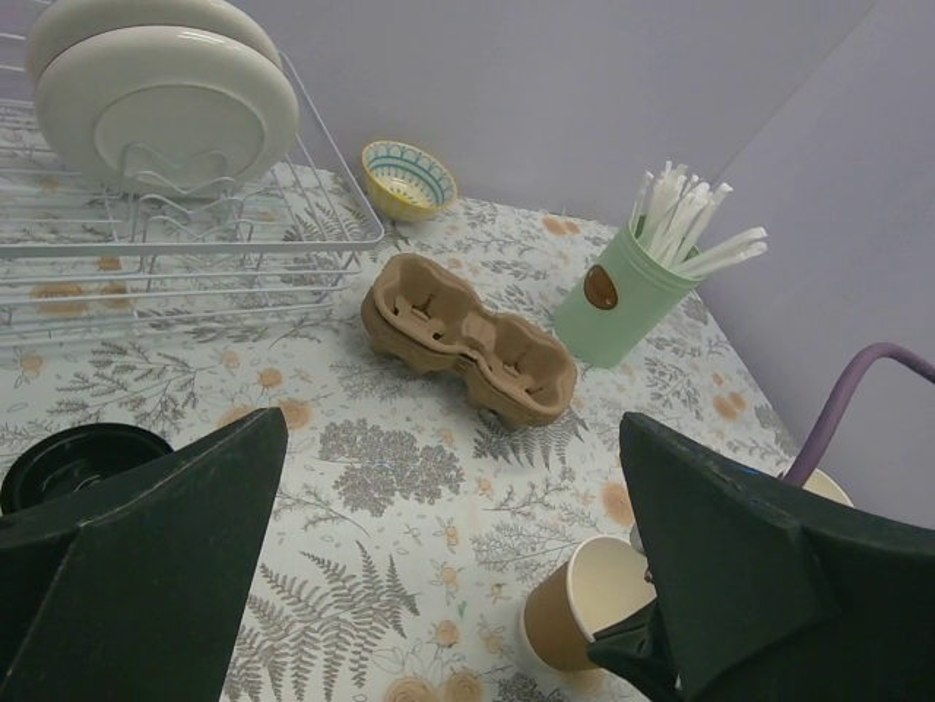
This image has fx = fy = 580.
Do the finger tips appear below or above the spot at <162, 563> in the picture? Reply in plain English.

The finger tips appear above the spot at <162, 563> in the picture.

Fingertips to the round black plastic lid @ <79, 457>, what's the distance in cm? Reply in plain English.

The round black plastic lid @ <79, 457> sits 30.9 centimetres from the gripper's fingertips.

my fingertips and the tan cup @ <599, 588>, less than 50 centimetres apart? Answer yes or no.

yes

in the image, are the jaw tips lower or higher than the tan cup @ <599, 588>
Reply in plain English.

The jaw tips are higher in the image.

